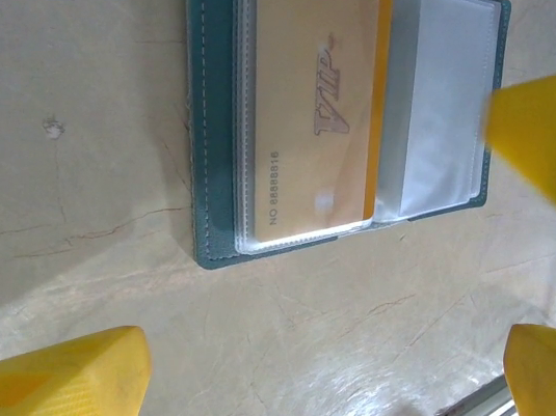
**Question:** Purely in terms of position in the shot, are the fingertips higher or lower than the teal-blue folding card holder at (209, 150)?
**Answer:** Lower

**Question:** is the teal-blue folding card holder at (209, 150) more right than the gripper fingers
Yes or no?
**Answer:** No

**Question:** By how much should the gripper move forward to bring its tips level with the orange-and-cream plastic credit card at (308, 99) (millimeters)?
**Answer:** 66 millimeters

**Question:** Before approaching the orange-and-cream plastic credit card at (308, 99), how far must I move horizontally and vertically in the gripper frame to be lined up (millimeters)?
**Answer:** 5 millimeters to the left, 41 millimeters up

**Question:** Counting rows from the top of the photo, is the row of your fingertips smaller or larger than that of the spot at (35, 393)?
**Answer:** Smaller

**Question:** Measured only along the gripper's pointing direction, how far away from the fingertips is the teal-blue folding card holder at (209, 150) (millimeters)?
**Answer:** 50 millimeters

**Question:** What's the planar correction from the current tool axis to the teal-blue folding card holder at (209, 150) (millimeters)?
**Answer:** 35 millimeters to the left, 29 millimeters up

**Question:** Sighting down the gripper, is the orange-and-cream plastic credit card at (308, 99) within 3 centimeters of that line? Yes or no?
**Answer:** No

